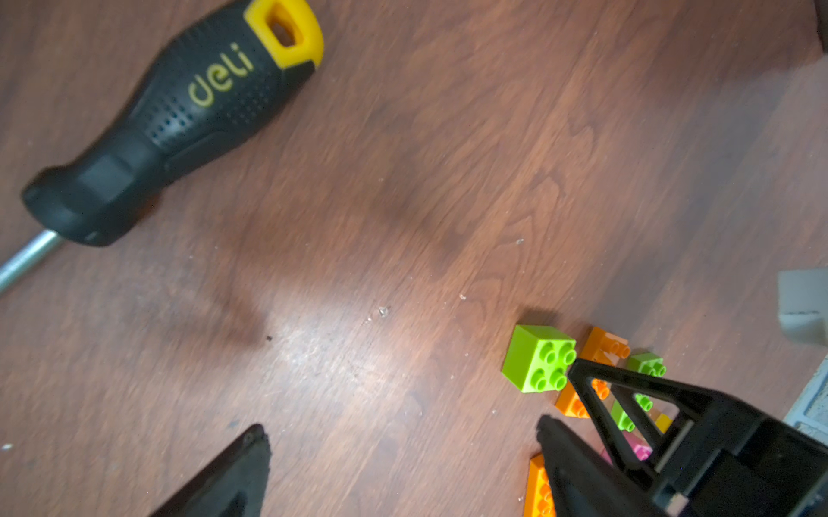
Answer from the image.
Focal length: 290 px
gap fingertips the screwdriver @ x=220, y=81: 111 millimetres
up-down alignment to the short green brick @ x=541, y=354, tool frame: down by 35 millimetres
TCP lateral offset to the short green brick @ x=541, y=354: right by 79 millimetres
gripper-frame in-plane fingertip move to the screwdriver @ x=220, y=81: left by 51 millimetres and up by 94 millimetres
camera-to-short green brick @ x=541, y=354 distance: 173 millimetres
